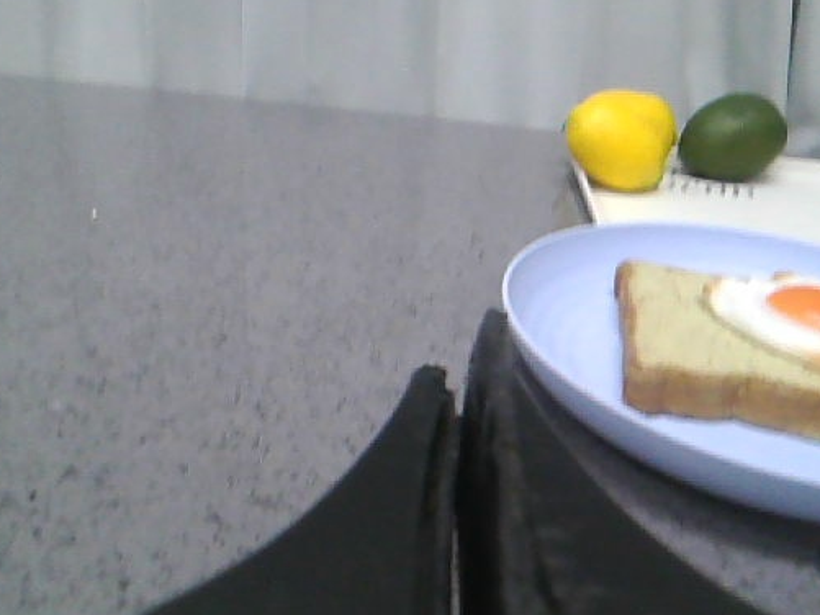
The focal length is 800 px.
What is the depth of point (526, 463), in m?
0.089
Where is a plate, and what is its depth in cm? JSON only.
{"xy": [558, 283], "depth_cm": 38.9}
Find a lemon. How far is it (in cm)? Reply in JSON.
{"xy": [621, 131], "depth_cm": 57.2}
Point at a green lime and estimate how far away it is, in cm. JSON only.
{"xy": [737, 133], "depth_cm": 62.2}
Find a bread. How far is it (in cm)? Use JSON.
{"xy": [689, 365], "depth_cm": 30.4}
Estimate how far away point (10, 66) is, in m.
0.775
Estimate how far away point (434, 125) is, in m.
0.758
